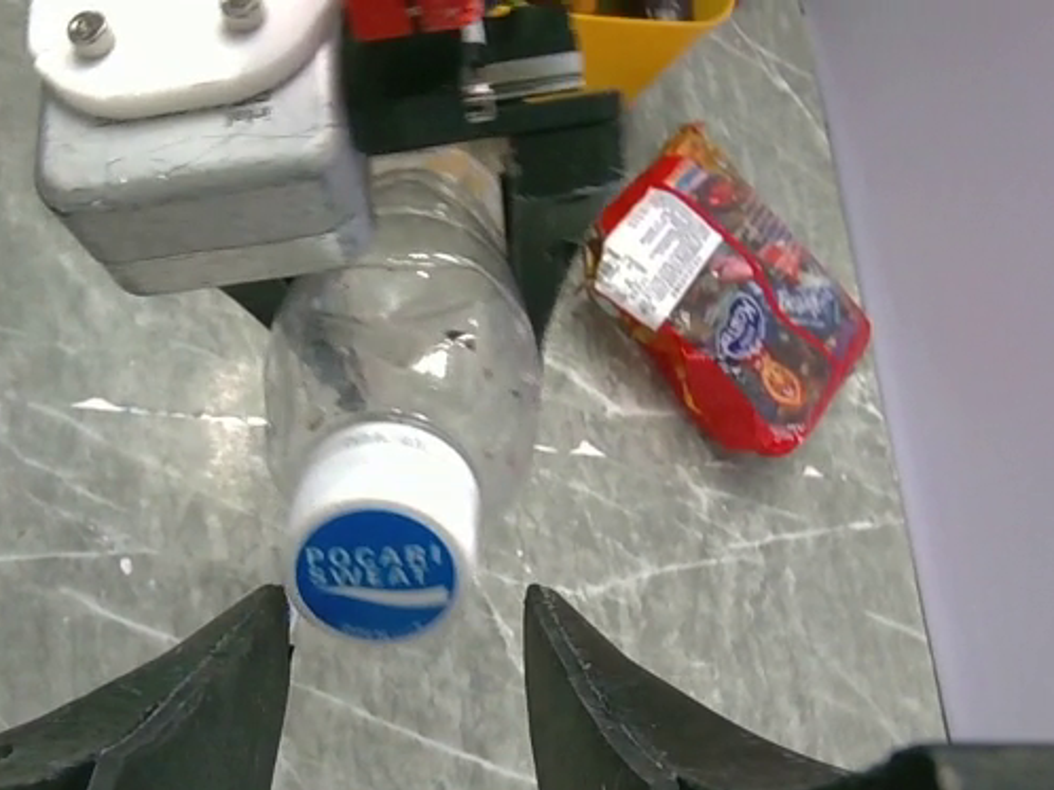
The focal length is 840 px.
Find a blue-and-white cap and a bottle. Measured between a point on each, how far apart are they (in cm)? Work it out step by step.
Blue-and-white cap: pixel (382, 530), depth ≈ 11.7 cm
Bottle: pixel (405, 369), depth ≈ 13.7 cm
Gap in the image plane ≈ 2.6 cm
Depth gap = 13.7 - 11.7 = 2.0 cm
Total distance = √(gap in the image plane² + depth gap²) = √(2.6² + 2.0²) = 3.3 cm
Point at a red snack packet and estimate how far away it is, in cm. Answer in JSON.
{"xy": [752, 333], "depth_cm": 55.5}
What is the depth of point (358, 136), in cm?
10.7
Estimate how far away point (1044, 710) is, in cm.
55.9
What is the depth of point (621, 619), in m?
0.524
